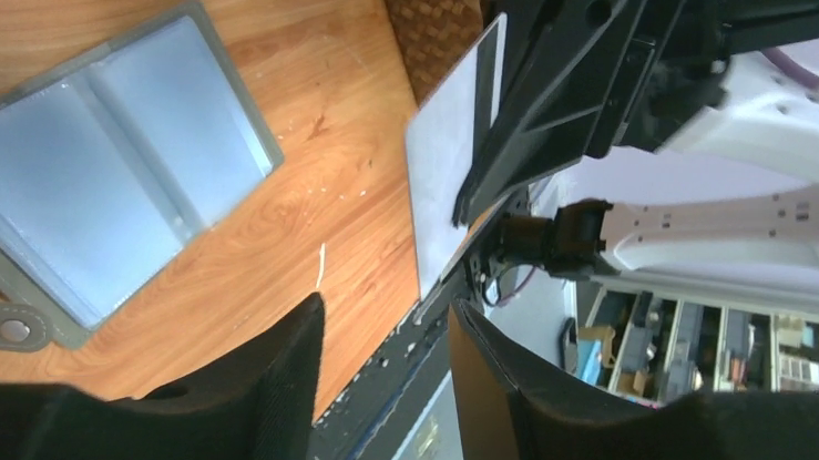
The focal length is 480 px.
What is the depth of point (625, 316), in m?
4.24
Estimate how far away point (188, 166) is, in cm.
25.5
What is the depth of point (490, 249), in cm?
59.8
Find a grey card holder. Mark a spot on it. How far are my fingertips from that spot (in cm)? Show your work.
Where the fingertips would meet: at (387, 299), depth: about 14.9 cm
Grey card holder: at (72, 182), depth: about 21.3 cm
Forward = object depth - fingertip depth = 21.3 - 14.9 = 6.4 cm
Right of the fingertips: about -14.2 cm
Down from the fingertips: about -4.4 cm
Straight-line distance = sqrt(forward^2 + right^2 + down^2) = sqrt(6.4^2 + (-14.2)^2 + (-4.4)^2) = 16.2 cm
